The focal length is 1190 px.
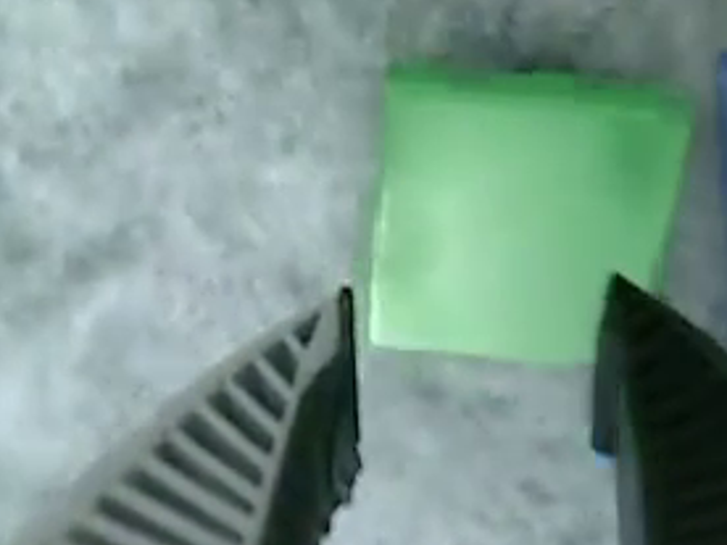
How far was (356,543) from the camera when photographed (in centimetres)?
17.8

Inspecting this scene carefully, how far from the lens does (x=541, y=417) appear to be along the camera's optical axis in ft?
0.535

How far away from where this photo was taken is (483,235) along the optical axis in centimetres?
13.9

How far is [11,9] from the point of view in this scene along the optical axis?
14.3 cm

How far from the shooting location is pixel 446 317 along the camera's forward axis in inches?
5.68

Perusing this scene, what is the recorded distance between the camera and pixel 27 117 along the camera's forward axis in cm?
15.1

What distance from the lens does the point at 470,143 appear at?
5.24 inches

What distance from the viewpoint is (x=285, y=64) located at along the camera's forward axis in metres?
0.143

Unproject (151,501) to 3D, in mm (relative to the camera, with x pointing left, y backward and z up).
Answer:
(17, -99, -18)

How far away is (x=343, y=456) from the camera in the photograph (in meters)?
0.121

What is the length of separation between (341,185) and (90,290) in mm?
37

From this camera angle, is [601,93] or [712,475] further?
[601,93]

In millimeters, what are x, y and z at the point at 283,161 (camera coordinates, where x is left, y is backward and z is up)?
(10, -150, 14)

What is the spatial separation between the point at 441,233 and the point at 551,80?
0.022 metres

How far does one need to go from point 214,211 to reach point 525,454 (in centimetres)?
5.4

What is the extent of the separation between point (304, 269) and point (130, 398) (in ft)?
0.106

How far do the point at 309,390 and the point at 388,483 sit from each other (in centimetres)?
6.3

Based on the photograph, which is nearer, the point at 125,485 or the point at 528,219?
the point at 125,485

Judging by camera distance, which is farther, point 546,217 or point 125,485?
point 546,217

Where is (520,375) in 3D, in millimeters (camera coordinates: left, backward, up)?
(-21, -159, -14)
